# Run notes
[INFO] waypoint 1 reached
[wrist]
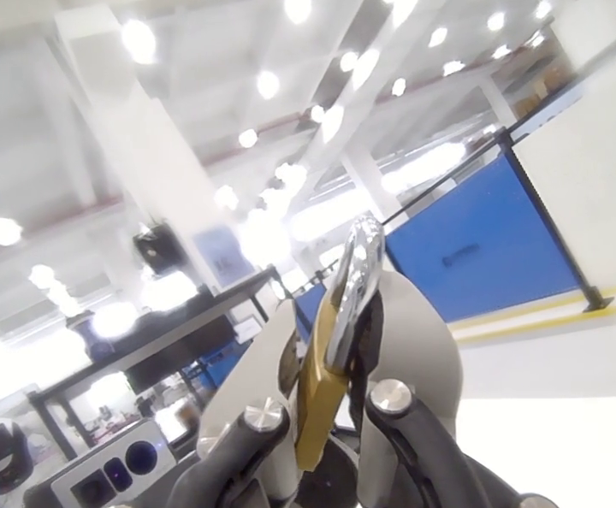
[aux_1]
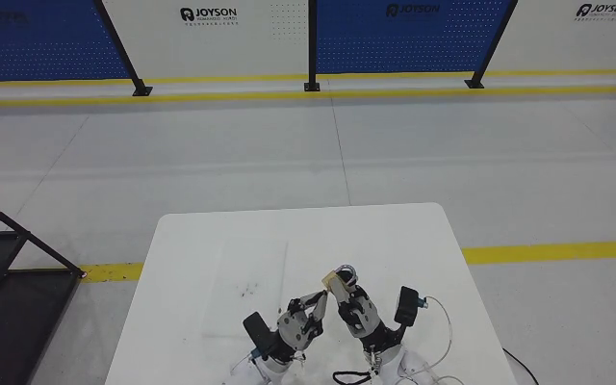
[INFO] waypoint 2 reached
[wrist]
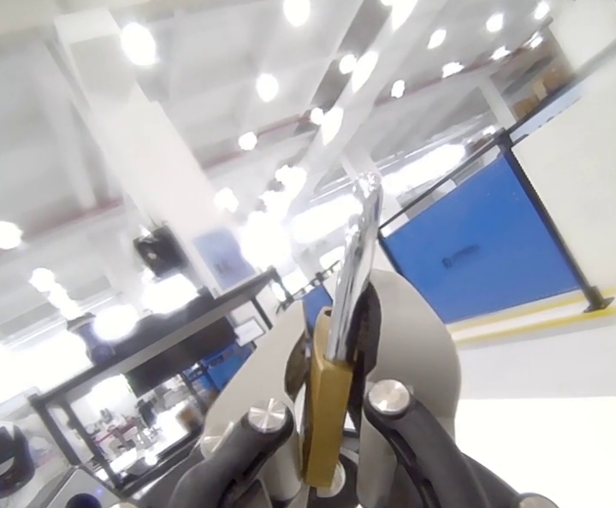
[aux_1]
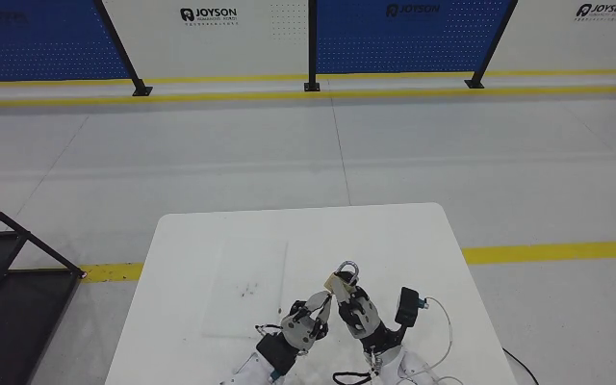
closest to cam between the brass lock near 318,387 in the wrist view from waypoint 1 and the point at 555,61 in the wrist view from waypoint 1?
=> brass lock near 318,387 in the wrist view from waypoint 1
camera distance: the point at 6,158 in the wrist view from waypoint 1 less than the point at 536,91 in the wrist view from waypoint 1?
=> yes
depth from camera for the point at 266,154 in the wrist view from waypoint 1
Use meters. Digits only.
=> 5.16
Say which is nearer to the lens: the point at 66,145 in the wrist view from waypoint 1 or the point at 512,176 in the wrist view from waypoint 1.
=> point at 512,176 in the wrist view from waypoint 1
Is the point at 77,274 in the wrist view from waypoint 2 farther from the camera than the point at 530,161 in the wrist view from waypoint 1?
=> yes
